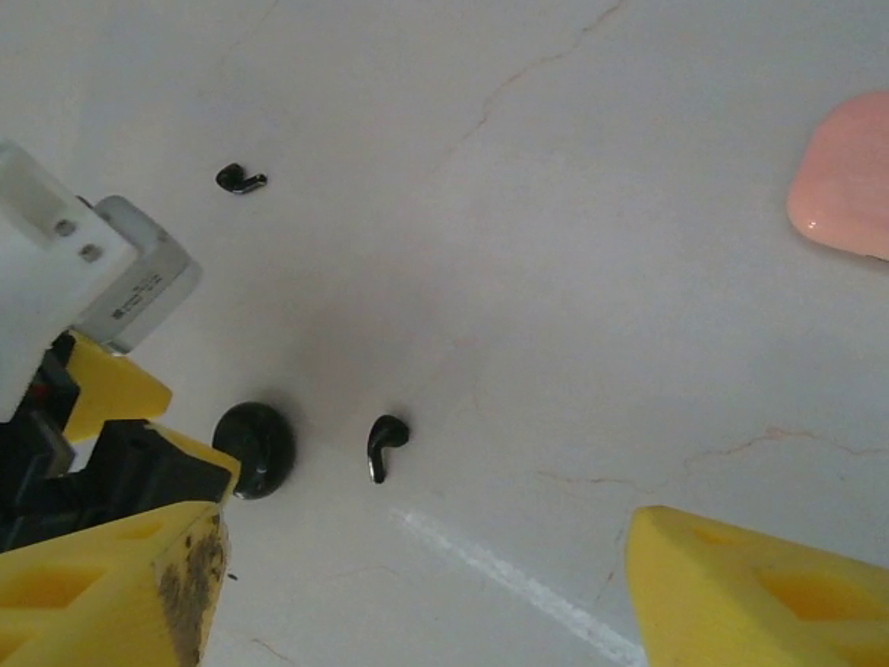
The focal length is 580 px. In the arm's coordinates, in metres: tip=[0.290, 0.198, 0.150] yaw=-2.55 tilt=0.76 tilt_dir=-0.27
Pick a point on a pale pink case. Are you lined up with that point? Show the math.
Pale pink case: at (845, 172)
Going straight down, the gripper lands at: (618, 447)
Gap right in the picture: about 0.070 m
Gap up in the picture: about 0.084 m
Picture right, in the arm's axes = (cos(yaw), sin(yaw)) = (cos(-2.55), sin(-2.55)) = (-0.830, -0.558)
Picture up, in the arm's axes = (-sin(yaw), cos(yaw)) = (0.558, -0.830)
Move = gap right * picture right + gap up * picture up = 0.070 * (-0.830, -0.558) + 0.084 * (0.558, -0.830) = (-0.011, -0.109) m
Target = tip + move = (0.290, 0.198) + (-0.011, -0.109) = (0.279, 0.089) m
Length of the move = sqrt((-0.011)^2 + (-0.109)^2) = 0.110 m
Lined up (within 0.02 m)? 0.110 >= 0.02, so no
